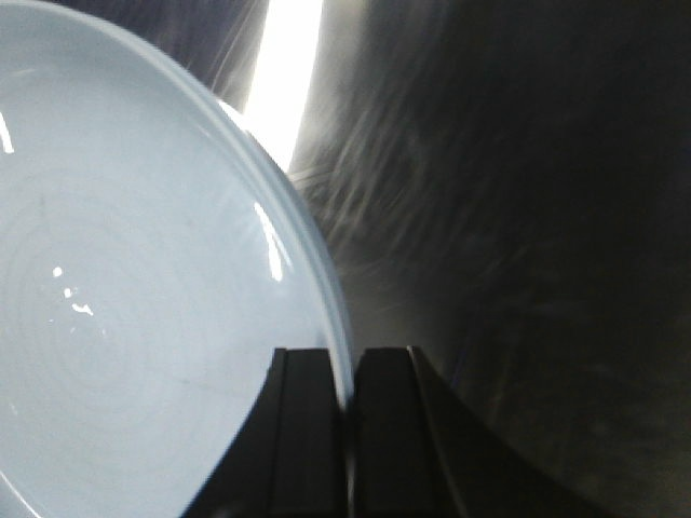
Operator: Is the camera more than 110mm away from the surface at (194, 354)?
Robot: yes
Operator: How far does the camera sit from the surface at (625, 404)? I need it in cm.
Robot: 23.9cm
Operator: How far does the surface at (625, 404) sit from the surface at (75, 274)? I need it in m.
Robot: 0.229m
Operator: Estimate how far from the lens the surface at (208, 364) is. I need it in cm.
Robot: 14.6cm
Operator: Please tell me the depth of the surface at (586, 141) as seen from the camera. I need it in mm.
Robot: 281mm
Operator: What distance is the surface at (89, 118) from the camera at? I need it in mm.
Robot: 138mm
